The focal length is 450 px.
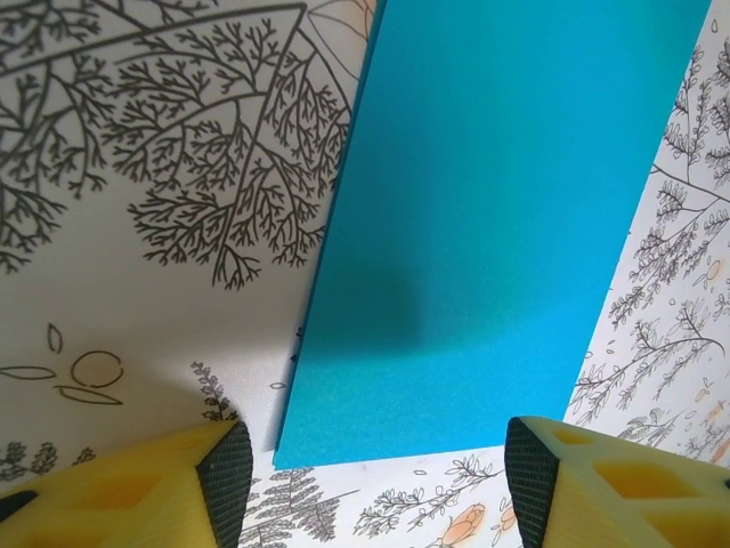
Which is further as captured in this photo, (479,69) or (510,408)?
(510,408)

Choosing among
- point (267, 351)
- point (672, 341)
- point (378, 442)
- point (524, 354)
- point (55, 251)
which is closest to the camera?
point (55, 251)

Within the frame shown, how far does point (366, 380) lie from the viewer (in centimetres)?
10.4

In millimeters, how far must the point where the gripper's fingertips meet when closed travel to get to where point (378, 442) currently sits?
21

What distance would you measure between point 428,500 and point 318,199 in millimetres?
106

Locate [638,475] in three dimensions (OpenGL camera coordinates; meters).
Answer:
(0.042, -0.032, -0.069)

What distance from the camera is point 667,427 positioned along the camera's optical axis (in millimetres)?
229

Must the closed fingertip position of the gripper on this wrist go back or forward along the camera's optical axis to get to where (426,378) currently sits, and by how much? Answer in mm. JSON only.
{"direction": "forward", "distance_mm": 18}

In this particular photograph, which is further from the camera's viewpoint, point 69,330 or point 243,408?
point 243,408

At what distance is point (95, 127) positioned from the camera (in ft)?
0.20

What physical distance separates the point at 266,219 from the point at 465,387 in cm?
7.6

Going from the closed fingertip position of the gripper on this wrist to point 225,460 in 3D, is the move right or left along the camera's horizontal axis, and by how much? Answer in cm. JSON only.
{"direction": "left", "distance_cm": 2.8}

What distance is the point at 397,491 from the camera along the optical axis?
129 millimetres

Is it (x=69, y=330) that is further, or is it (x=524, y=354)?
(x=524, y=354)

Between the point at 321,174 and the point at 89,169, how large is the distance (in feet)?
0.12

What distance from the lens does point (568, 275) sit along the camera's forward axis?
130 mm

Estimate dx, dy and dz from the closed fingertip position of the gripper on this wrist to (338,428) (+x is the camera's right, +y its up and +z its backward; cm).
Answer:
(-0.9, -0.2, -1.2)

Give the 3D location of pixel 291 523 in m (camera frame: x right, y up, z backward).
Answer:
(-0.020, -0.063, -0.112)

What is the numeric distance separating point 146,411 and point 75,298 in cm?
2.5

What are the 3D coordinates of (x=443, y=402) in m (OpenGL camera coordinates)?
(0.020, -0.034, -0.117)

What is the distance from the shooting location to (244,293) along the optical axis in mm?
82

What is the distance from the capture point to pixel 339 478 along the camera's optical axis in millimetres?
114

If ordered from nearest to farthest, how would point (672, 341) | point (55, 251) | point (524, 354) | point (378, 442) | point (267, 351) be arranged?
1. point (55, 251)
2. point (267, 351)
3. point (378, 442)
4. point (524, 354)
5. point (672, 341)

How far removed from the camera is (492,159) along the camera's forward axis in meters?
0.10

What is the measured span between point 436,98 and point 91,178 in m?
0.06

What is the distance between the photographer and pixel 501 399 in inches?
5.41

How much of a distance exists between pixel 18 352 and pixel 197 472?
0.03 meters
